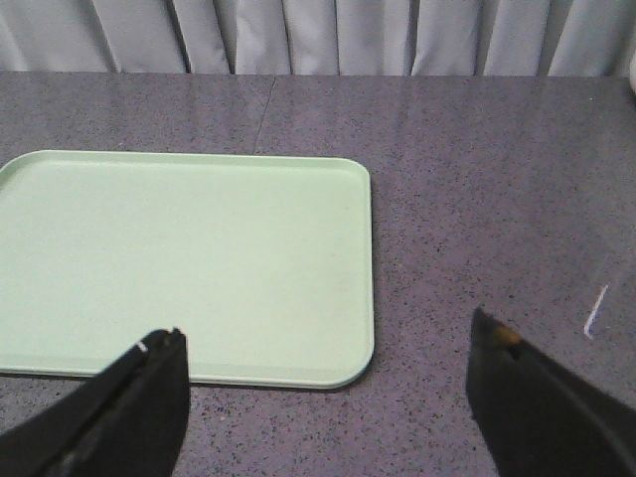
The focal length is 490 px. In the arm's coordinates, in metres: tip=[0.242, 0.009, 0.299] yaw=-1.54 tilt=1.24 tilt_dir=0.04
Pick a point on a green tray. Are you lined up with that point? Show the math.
Green tray: pixel (179, 257)
Going straight down, the gripper lands: below the image
Gap right in the image ~ -0.129 m
Gap up in the image ~ 0.235 m
Image right, in the arm's axes = (cos(yaw), sin(yaw)) = (cos(-1.54), sin(-1.54)) = (0.031, -1.000)
Image up, in the arm's axes = (-sin(yaw), cos(yaw)) = (1.000, 0.031)
Move = gap right * image right + gap up * image up = -0.129 * (0.031, -1.000) + 0.235 * (1.000, 0.031) = (0.231, 0.136) m
Goal = tip + move = (0.242, 0.009) + (0.231, 0.136) = (0.473, 0.145) m
Distance to move = sqrt(0.231**2 + 0.136**2) = 0.268 m
Lined up (within 0.02 m)? 0.268 >= 0.02, so no
